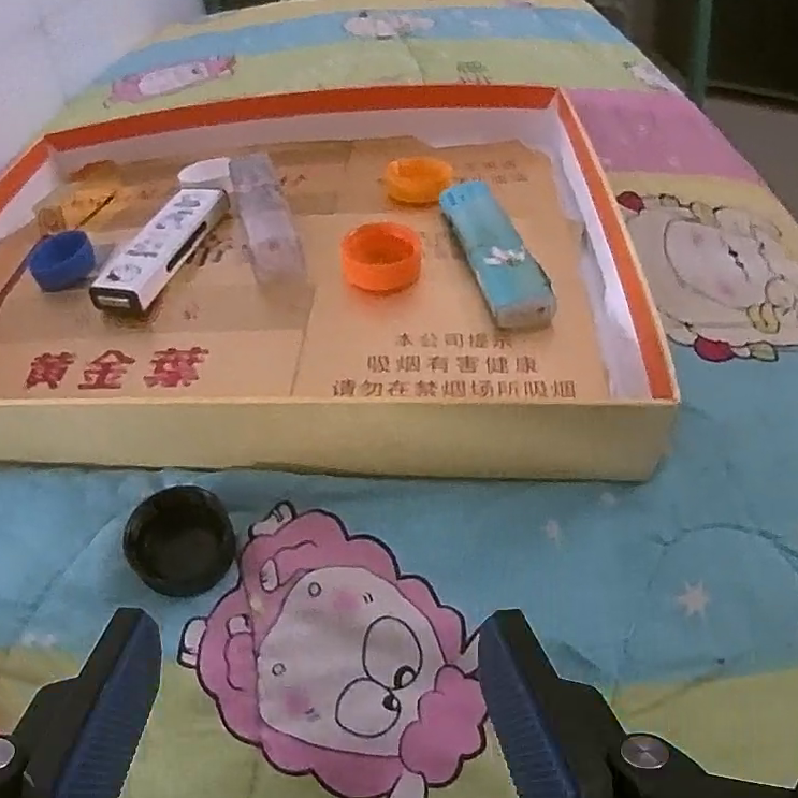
If this photo were converted to a disparity image with closer points shown lighter, which would be darker, the blue cap seen at [64, 258] or the black cap seen at [177, 539]?
the blue cap
Trimming the image from the bottom edge upward, which of the blue cap seen at [64, 258] or the black cap seen at [177, 539] stays visible longer?
the blue cap
Reading the photo as a north-up map, which of the black cap seen at [177, 539] or the blue cap seen at [64, 258] would you reach first when walking in from its northern edge?
the blue cap
Which of the image's two halves, left or right, should you print if you want the blue cap seen at [64, 258] out of the print?
right
Which side of centre would the black cap seen at [177, 539] appear on in a copy of this photo wrongly mirrored left-to-right once, right or left?
right
